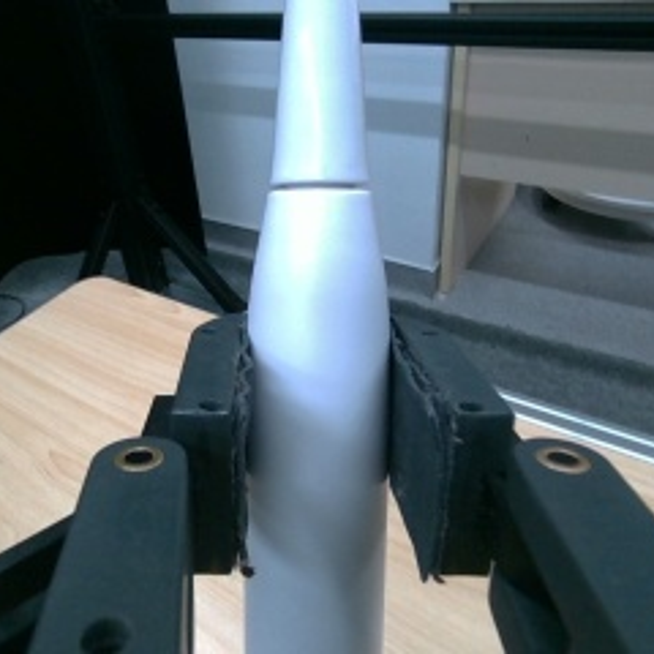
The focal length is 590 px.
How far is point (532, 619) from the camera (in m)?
0.07
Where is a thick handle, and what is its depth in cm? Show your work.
Location: (320, 410)
Opposite edges: (248, 326), (387, 328)
Size in pixels = sqrt((387 - 248)^2 + (328 - 326)^2) = 139 px
True size: about 2.2 cm
Distance from the camera = focal length * true size / size in pixels = 590 * 2.2 / 139 = 9.3 cm
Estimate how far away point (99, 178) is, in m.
1.50
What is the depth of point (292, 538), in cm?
9.5
